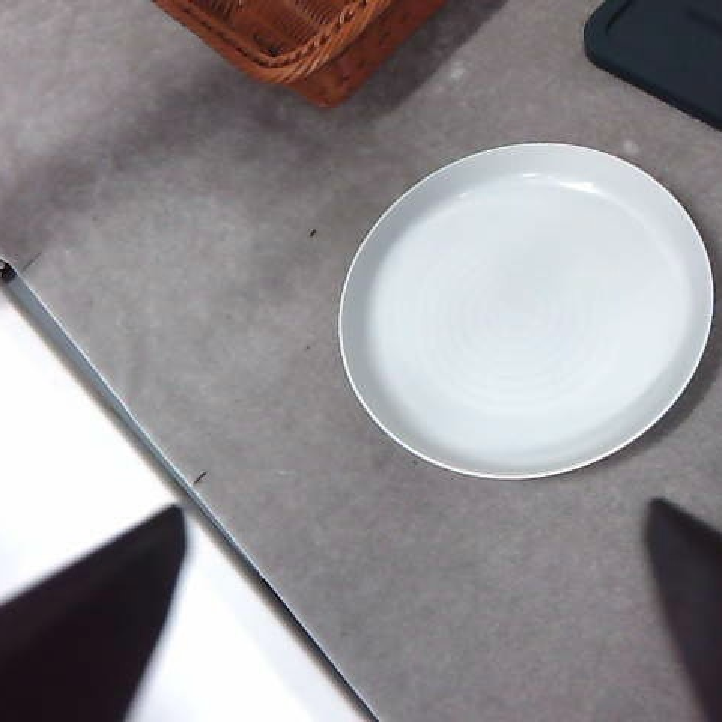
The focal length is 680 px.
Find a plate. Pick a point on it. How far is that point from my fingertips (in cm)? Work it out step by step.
Where the fingertips would meet: pixel (420, 521), depth ≈ 12.3 cm
Plate: pixel (527, 309), depth ≈ 35.1 cm
Forward = object depth - fingertip depth = 35.1 - 12.3 = 22.8 cm
Right of the fingertips ≈ 5.7 cm
Down from the fingertips ≈ -5.5 cm
Total distance = √(forward² + right² + down²) = √(22.8² + 5.7² + (-5.5)²) = 24.1 cm
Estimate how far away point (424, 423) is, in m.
0.34
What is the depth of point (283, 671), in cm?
32.0
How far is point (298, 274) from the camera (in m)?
0.41
